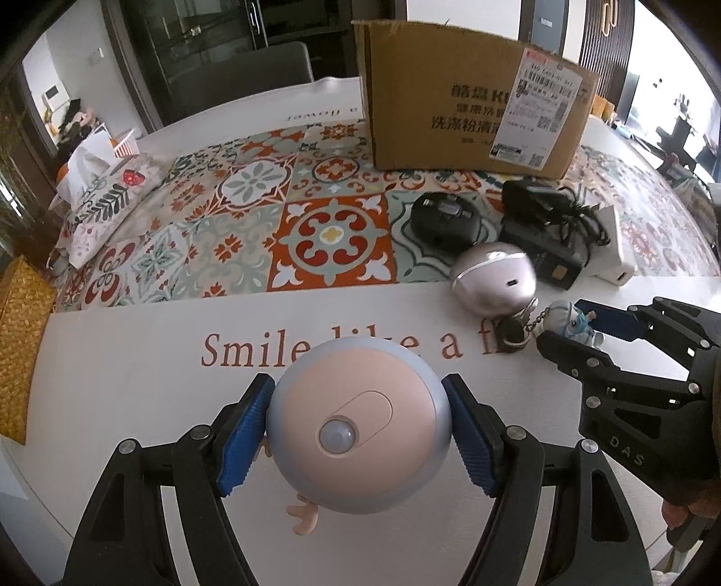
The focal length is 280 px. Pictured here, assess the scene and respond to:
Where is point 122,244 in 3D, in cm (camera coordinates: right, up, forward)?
(-29.9, 7.9, 25.2)

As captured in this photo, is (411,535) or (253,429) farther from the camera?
(411,535)

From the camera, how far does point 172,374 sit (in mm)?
166

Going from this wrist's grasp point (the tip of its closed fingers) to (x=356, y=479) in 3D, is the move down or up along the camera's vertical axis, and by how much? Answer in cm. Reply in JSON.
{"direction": "down", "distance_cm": 2.1}

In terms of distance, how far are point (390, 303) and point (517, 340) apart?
87 millimetres

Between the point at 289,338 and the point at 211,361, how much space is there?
6.0cm

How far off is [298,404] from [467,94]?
0.833 feet

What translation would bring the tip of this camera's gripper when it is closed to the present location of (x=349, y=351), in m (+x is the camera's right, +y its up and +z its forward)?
(-0.003, 0.019, -0.033)

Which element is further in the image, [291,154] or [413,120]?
[291,154]

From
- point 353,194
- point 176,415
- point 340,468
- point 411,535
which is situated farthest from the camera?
point 353,194

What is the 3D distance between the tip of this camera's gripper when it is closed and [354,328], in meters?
0.049

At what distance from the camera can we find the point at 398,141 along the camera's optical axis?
0.718ft

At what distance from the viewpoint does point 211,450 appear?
0.217 feet

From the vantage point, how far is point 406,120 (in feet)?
0.653

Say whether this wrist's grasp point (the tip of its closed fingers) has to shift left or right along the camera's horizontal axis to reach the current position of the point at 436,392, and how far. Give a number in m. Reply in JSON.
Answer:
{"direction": "right", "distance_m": 0.028}

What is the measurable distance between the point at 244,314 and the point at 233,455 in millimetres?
132

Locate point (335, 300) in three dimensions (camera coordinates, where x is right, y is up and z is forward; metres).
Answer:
(-0.015, 0.004, 0.185)

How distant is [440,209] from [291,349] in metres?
0.141

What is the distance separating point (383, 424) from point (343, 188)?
8.72 inches

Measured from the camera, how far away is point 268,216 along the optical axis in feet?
0.773

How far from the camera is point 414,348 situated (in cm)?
16.5

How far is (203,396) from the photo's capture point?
158 mm

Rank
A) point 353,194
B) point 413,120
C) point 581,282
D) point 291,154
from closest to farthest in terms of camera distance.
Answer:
1. point 581,282
2. point 413,120
3. point 353,194
4. point 291,154

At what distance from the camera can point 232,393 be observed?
0.158 m

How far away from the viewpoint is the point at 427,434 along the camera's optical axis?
8.4 centimetres

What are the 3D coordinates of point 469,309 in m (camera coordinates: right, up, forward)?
(0.075, -0.002, 0.174)

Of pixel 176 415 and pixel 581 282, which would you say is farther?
pixel 581 282
